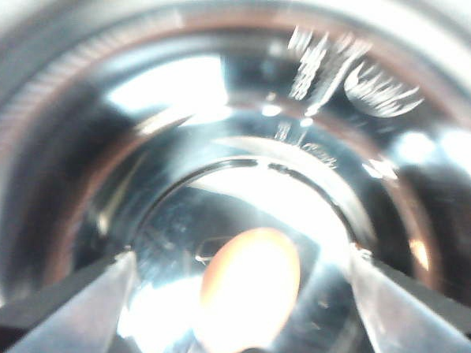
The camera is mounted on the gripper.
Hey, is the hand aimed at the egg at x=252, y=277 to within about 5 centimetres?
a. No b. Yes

b

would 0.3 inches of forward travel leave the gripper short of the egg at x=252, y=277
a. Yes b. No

a

